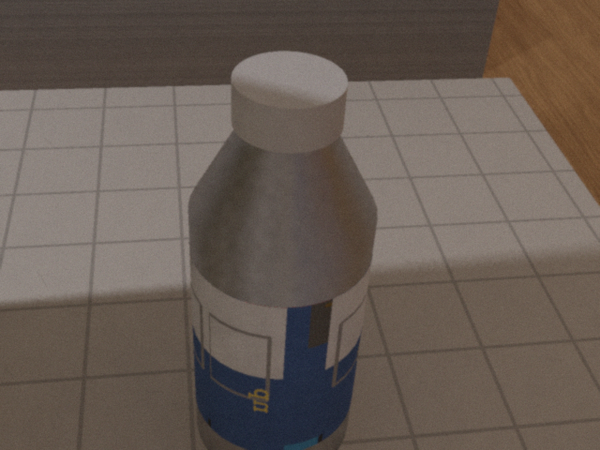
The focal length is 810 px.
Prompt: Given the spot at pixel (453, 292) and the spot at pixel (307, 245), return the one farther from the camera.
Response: The spot at pixel (453, 292).

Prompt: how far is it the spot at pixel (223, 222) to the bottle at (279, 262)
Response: 1.9 cm.

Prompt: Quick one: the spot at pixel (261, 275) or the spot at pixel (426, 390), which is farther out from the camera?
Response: The spot at pixel (426, 390).

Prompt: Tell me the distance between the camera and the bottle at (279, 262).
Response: 21.3 cm.

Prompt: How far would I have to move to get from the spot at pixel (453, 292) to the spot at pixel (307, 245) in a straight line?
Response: 15.3 cm.

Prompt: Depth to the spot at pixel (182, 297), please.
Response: 33.9 cm.

